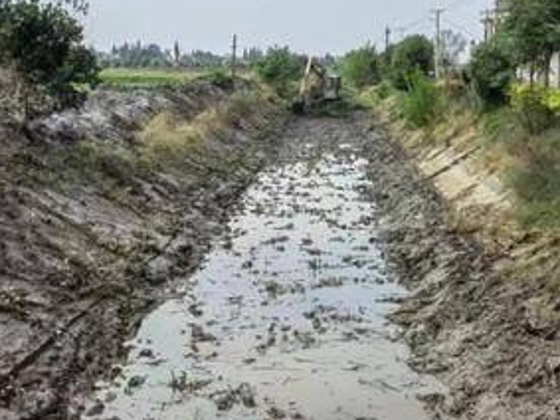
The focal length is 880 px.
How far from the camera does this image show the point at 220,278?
14955mm

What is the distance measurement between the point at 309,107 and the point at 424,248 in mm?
41724

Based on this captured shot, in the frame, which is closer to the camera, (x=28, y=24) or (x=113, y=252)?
(x=113, y=252)

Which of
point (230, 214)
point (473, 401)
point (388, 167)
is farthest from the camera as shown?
point (388, 167)

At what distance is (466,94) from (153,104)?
11195 millimetres

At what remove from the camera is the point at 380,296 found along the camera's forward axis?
1408cm

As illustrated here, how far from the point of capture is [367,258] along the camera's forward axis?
16880mm

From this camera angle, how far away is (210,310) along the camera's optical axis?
13.0 metres

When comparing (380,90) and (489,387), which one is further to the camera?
(380,90)

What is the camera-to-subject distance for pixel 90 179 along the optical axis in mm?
17943

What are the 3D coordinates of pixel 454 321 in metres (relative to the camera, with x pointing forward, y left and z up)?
(12.06, -2.35, -1.49)

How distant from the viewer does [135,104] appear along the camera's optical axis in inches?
1128

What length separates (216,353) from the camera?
1100cm

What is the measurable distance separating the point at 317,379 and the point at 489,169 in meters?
11.5

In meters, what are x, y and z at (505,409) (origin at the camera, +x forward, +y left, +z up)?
(8.79, -2.19, -1.92)

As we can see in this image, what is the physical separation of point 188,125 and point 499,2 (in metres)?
11.8

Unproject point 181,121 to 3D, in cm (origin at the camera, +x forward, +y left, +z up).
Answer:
(3169, 358, 320)

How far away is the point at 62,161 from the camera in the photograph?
1778cm

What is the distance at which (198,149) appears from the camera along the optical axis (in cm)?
2824

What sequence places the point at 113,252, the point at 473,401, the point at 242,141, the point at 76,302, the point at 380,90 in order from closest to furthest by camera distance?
the point at 473,401, the point at 76,302, the point at 113,252, the point at 242,141, the point at 380,90

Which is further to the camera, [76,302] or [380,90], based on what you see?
[380,90]

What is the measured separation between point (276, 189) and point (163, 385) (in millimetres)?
16267

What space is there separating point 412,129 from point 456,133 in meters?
7.07
